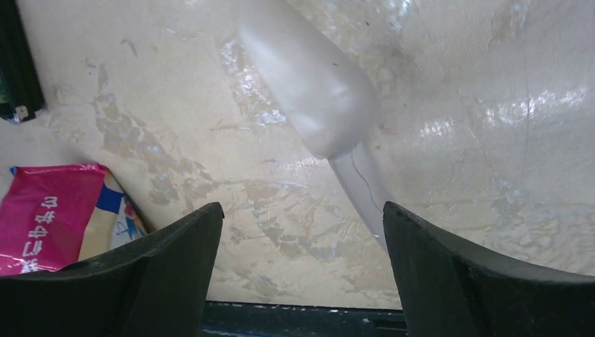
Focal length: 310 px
The distance from the camera to the surface at (x=390, y=114) is 21 centimetres.
The distance from the camera to the surface at (x=445, y=169) is 21 centimetres.
The distance from the camera to the surface at (x=250, y=101) is 25 centimetres.
The distance from the camera to the surface at (x=216, y=166) is 31 centimetres.
The distance from the camera to the surface at (x=402, y=161) is 22 centimetres.
